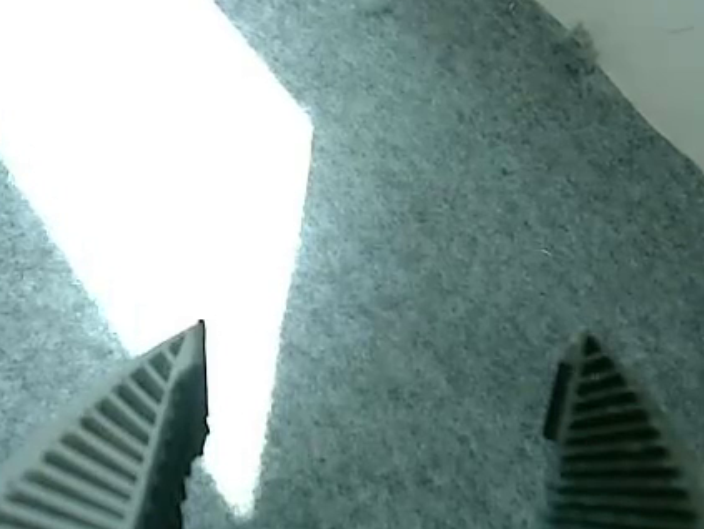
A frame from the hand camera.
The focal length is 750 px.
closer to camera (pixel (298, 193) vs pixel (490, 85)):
pixel (298, 193)
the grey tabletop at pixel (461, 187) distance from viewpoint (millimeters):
394
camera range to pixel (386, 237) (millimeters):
355
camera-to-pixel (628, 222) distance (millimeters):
436
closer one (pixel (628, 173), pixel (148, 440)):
pixel (148, 440)
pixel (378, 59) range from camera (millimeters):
421
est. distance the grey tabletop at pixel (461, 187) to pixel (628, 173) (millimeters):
126
